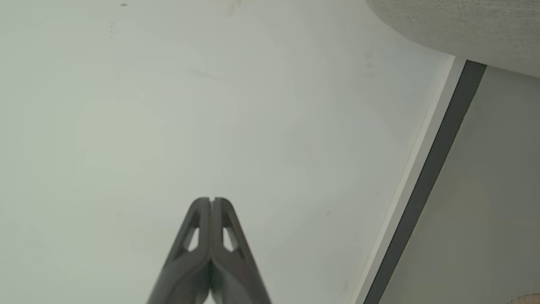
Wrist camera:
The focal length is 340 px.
Seen from the camera, the spot at pixel (204, 116) lies at a depth of 55.4 centimetres.
The distance between the camera and the spot at pixel (483, 122) comes out to 62.6 centimetres.
The photo places the spot at pixel (9, 45) at a depth of 45.3 centimetres.
The distance between the camera and the spot at pixel (48, 256) comes out to 59.6 centimetres.
The z-distance from the camera to the spot at pixel (511, 44) is 24.5 centimetres.
The real-world distance between the spot at pixel (204, 116) and the spot at pixel (511, 44) is approximately 40.8 centimetres.
